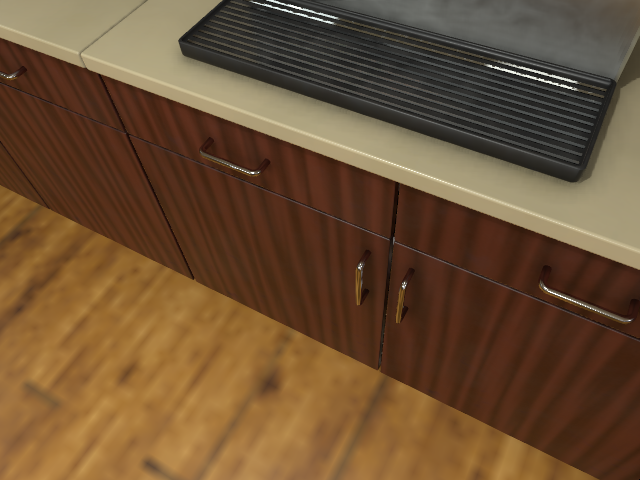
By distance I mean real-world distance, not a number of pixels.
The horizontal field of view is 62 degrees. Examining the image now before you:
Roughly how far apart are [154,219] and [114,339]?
45.7 cm

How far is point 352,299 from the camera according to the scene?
1.162 metres

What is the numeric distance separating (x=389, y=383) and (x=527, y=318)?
0.669m

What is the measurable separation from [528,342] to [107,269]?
4.403ft

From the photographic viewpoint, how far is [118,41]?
949mm

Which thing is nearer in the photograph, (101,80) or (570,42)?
(570,42)

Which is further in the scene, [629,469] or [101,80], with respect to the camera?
[629,469]

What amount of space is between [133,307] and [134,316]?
0.033 metres

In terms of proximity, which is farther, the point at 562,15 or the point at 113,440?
the point at 113,440

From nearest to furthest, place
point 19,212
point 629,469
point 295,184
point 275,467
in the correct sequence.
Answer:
point 295,184 → point 629,469 → point 275,467 → point 19,212

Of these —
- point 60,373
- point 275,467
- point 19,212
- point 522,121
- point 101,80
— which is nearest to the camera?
point 522,121

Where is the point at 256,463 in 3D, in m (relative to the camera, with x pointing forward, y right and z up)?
(1.382, -0.164, -0.576)

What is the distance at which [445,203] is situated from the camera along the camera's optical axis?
2.561ft

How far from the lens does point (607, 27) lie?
732 millimetres

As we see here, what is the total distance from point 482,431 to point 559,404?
1.282ft

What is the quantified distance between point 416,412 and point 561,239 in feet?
2.885

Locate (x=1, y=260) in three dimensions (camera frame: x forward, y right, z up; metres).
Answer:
(1.802, -1.070, -0.069)

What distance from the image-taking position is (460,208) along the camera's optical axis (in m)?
0.773

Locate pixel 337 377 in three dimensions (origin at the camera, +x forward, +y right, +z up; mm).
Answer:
(1504, 49, -386)

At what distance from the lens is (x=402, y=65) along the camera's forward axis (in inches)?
32.86

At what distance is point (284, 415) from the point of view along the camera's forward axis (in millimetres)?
1450

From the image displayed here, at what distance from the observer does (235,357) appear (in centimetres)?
155.5

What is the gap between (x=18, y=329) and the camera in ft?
5.399
